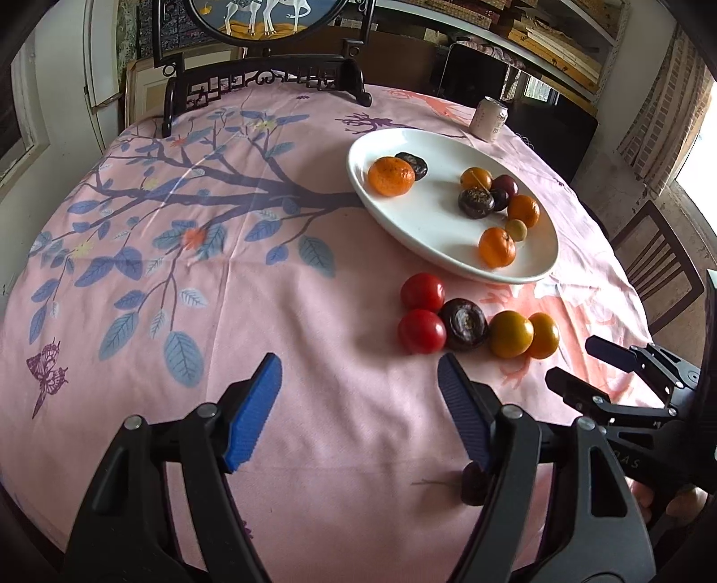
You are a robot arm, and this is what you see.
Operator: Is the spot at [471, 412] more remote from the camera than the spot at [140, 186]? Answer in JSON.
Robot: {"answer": false}
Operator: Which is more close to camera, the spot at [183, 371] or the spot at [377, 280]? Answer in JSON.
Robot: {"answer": "spot at [183, 371]"}
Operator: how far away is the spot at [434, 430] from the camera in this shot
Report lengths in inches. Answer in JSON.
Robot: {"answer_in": 6.0}
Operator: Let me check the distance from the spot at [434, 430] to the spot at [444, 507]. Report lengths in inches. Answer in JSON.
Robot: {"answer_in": 2.1}
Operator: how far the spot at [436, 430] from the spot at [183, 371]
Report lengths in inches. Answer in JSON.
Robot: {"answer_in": 6.5}
